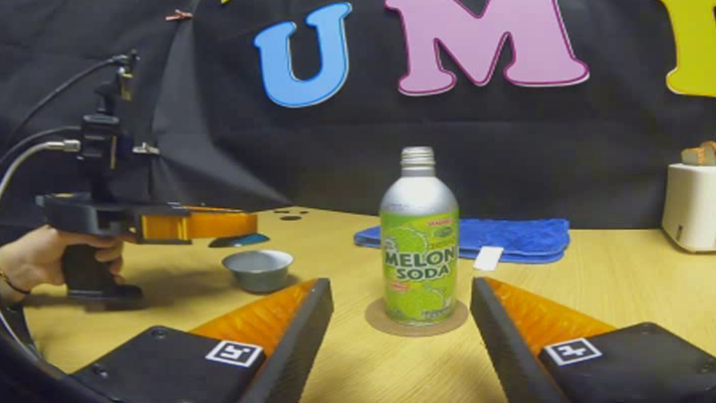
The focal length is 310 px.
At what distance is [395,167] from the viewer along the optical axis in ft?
2.097

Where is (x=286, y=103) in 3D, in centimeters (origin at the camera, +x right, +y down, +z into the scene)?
(-19.1, -28.3, 73.4)

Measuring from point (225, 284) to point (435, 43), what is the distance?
0.588 m

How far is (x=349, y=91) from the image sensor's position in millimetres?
635

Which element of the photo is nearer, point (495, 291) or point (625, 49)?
point (495, 291)

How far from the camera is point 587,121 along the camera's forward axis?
1.330 ft

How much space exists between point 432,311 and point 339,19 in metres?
0.686

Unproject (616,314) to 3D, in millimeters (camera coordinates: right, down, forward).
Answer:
(248, 138, 192)

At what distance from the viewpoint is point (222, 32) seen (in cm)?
66.1

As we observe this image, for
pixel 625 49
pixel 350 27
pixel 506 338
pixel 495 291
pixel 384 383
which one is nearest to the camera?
pixel 506 338

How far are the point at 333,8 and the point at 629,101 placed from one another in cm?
68.4

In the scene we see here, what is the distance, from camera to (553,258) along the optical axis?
35.3cm

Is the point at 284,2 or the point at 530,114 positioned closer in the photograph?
the point at 530,114

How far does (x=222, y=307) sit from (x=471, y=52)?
23.84 inches

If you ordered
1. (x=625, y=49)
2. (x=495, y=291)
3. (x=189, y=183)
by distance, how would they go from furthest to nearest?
(x=189, y=183)
(x=625, y=49)
(x=495, y=291)

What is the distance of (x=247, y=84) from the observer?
0.758 metres

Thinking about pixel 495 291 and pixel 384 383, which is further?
pixel 384 383

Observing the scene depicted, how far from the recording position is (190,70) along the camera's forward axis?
680 mm

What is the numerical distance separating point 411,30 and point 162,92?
69.4cm

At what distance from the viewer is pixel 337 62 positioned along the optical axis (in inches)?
24.64

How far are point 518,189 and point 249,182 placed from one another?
0.721 m

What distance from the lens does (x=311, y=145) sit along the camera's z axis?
729 mm

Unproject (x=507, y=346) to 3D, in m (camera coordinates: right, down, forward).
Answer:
(0.049, 0.059, 0.084)
